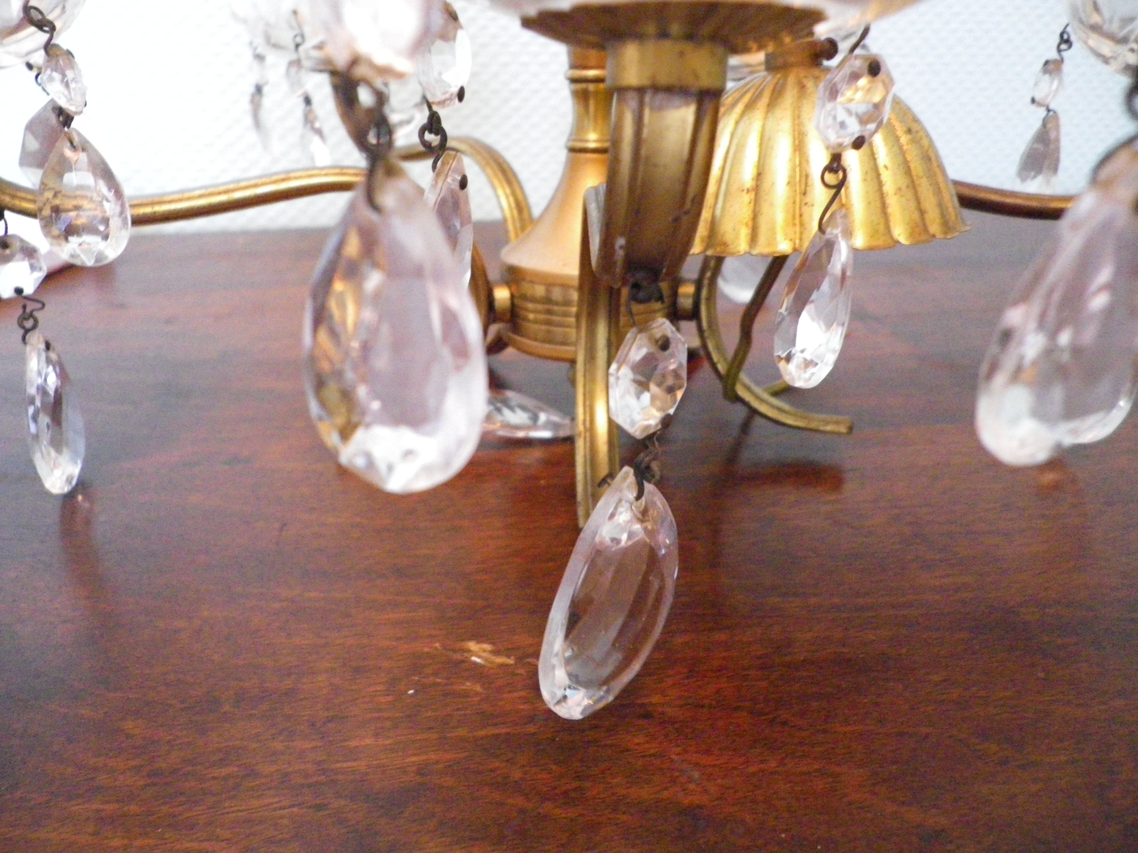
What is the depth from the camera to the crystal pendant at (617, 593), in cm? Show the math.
Edges: (655, 486), (567, 718)
Real size across the view ≈ 3.9 cm
Size in pixels = sqrt((655 - 567)^2 + (718 - 486)^2) = 248 px
Focal length ≈ 920 px
Depth = focal length * real size / size in pixels = 920 * 3.9 / 248 = 14.5 cm
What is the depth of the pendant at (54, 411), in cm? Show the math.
Edges: (44, 338), (53, 493)
Real size across the view ≈ 3.4 cm
Size in pixels = sqrt((53 - 44)^2 + (493 - 338)^2) = 155 px
Depth = focal length * real size / size in pixels = 920 * 3.4 / 155 = 20.2 cm
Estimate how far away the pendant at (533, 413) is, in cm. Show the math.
Edges: (486, 413), (574, 427)
Real size across the view ≈ 2.4 cm
Size in pixels = sqrt((574 - 486)^2 + (427 - 413)^2) = 89 px
Depth = focal length * real size / size in pixels = 920 * 2.4 / 89 = 24.8 cm
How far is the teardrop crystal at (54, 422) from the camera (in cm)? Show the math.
Edges: (42, 334), (51, 492)
Real size across the view ≈ 3.5 cm
Size in pixels = sqrt((51 - 42)^2 + (492 - 334)^2) = 158 px
Depth = focal length * real size / size in pixels = 920 * 3.5 / 158 = 20.4 cm
